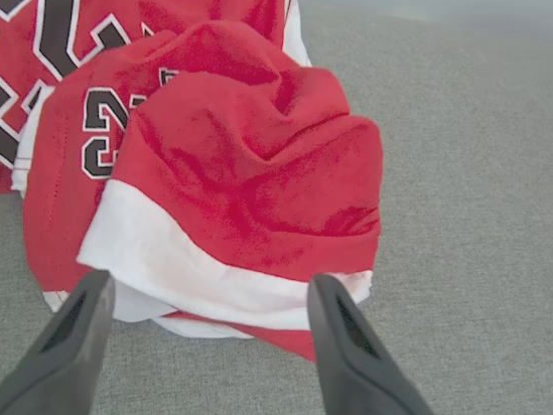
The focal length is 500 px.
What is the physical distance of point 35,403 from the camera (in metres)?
0.069

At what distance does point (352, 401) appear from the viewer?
8.1 cm

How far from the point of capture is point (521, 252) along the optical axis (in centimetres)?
34.5

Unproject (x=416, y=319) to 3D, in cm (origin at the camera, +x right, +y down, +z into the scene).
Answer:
(8.1, 6.6, 29.5)

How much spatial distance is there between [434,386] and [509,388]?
49 millimetres

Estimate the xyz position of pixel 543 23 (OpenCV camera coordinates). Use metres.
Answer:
(0.336, -0.232, 0.685)

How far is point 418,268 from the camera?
0.311 meters

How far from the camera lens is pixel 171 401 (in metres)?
0.241

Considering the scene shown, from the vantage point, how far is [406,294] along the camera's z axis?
0.299m

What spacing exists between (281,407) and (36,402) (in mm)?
201

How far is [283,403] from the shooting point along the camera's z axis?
0.253m

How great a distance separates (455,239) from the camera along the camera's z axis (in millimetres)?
330

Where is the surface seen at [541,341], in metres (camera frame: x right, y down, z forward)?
(0.162, 0.083, 0.314)

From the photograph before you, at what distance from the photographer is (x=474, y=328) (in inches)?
12.02
